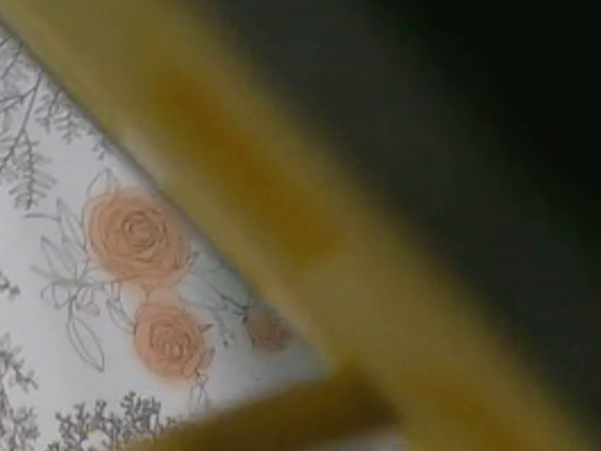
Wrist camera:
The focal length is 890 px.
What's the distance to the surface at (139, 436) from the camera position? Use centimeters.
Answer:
28 cm.
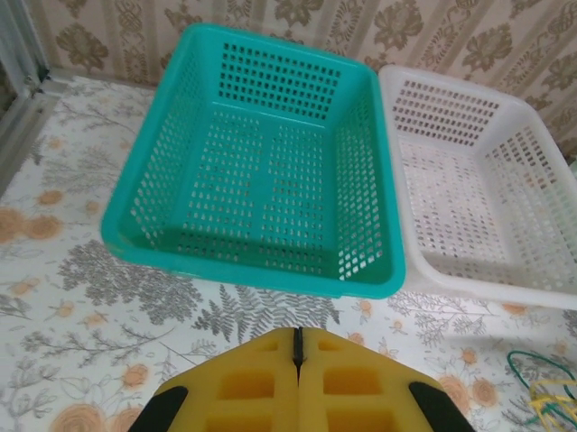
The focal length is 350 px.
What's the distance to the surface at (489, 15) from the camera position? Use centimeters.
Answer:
46 cm.
